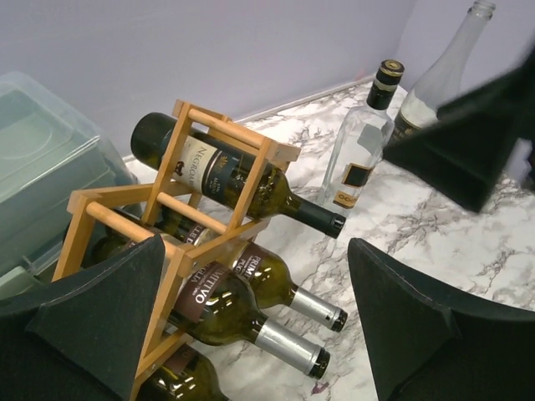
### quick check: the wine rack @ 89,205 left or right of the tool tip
left

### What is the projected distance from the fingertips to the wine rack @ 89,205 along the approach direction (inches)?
4.1 inches

